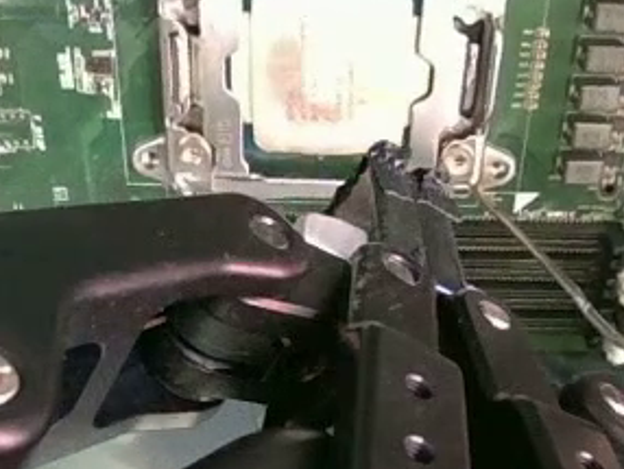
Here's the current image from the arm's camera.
1. Find the distance between the spot at (103, 29) and the camera.
A. 21.7 centimetres
B. 39.2 centimetres
A. 21.7 centimetres
2. Checking: how far is the spot at (171, 62) from my camera right now?
A. 33.2 centimetres
B. 21.5 centimetres
B. 21.5 centimetres
3. What's the z-distance of the spot at (590, 433) from the camera?
A. 9.9 centimetres
B. 4.7 centimetres
C. 20.9 centimetres
A. 9.9 centimetres
4. please estimate depth for the spot at (88, 20)
A. 21.6 centimetres
B. 10.1 centimetres
A. 21.6 centimetres
5. What's the camera depth reading for the spot at (184, 398)?
A. 42.0 centimetres
B. 21.2 centimetres
C. 10.7 centimetres
C. 10.7 centimetres
6. how far away is the spot at (585, 140) from the camera in this shot
A. 40.0 centimetres
B. 22.4 centimetres
C. 12.5 centimetres
B. 22.4 centimetres
7. how far away is the spot at (537, 230) from the camera in this shot
A. 17.3 centimetres
B. 24.4 centimetres
B. 24.4 centimetres
8. For the log: distance between the spot at (537, 230) and the spot at (171, 62)?
A. 11.0 centimetres
B. 17.8 centimetres
C. 6.8 centimetres
A. 11.0 centimetres
